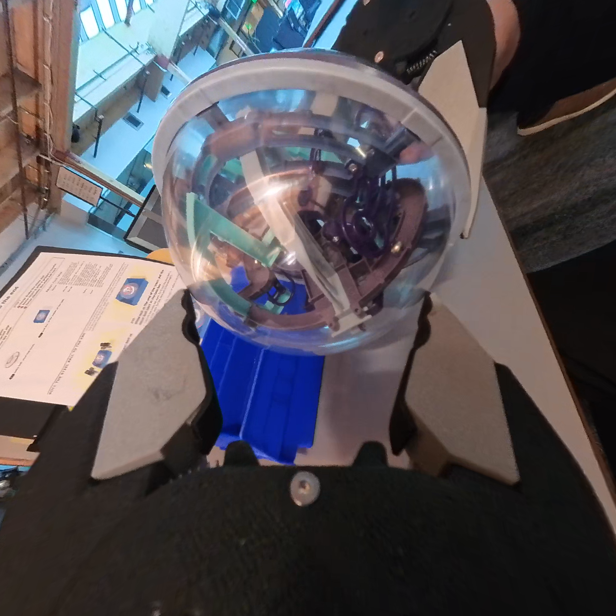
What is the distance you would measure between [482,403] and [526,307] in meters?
0.182

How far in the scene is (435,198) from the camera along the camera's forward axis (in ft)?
0.326

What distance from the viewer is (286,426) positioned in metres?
0.274

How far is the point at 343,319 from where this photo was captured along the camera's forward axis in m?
0.113

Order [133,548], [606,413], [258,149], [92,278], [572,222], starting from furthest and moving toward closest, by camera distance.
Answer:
[572,222], [92,278], [606,413], [258,149], [133,548]

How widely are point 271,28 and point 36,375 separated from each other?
20.986ft

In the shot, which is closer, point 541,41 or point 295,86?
point 295,86

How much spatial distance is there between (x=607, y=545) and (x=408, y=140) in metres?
0.110

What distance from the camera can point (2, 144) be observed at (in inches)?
161.09

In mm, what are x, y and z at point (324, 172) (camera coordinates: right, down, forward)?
(6, -49, 94)

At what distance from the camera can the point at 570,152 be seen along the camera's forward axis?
38.23 inches

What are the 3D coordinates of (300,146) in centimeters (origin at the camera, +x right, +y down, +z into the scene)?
(-0.3, -5.7, 9.1)

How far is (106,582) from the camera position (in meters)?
0.039

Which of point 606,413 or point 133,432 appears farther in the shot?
point 606,413

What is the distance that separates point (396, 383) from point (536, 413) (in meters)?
0.196

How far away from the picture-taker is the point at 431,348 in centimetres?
8.9

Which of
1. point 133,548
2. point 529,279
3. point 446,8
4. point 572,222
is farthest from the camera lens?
point 572,222

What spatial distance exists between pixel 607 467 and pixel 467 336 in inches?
5.67

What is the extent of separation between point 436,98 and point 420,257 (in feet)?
0.349

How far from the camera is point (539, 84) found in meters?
0.204

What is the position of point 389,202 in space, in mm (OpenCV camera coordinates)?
(32, -41, 100)

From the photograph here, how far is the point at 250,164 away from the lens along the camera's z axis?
94mm

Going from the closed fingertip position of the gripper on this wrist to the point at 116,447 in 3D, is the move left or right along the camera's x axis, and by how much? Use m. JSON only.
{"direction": "left", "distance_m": 0.044}

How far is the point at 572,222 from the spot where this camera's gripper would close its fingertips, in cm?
117.8

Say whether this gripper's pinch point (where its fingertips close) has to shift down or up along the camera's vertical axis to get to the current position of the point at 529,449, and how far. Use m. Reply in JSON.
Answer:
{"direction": "down", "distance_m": 0.048}

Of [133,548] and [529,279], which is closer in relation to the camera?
[133,548]

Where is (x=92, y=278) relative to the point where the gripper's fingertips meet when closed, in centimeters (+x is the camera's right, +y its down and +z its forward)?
(-42.0, -4.2, 35.2)
